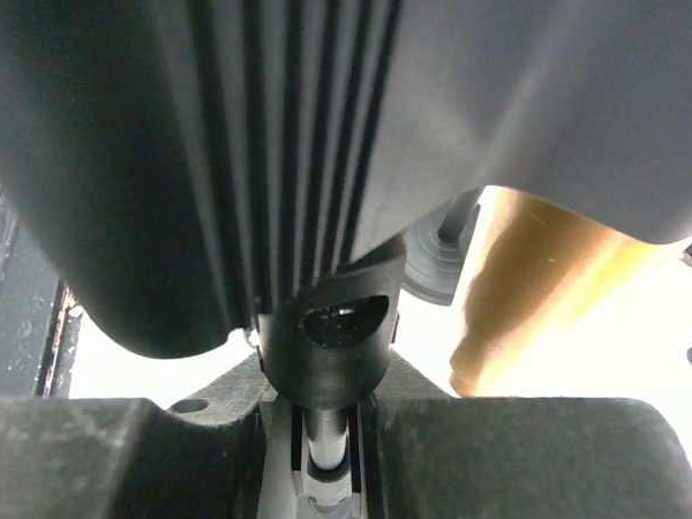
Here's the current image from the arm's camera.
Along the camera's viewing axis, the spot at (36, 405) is 3 centimeters out.
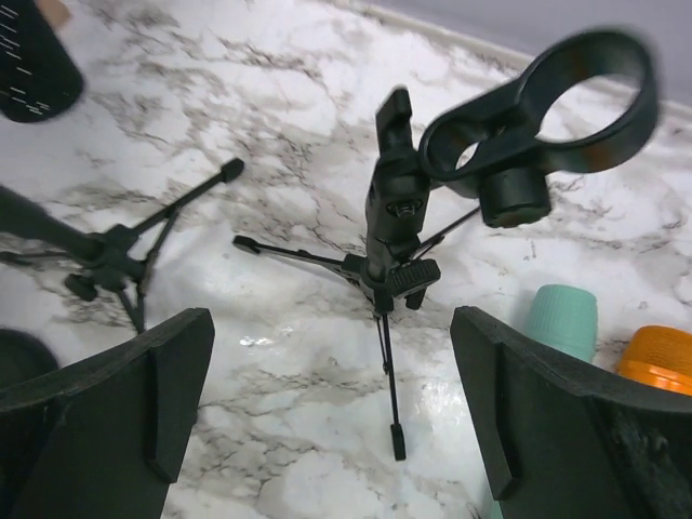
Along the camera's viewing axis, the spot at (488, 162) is 11 centimeters out.
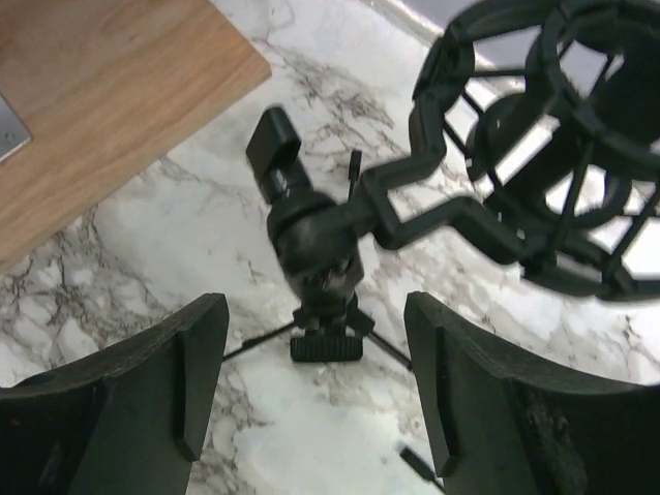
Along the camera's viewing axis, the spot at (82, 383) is 7 centimeters out.
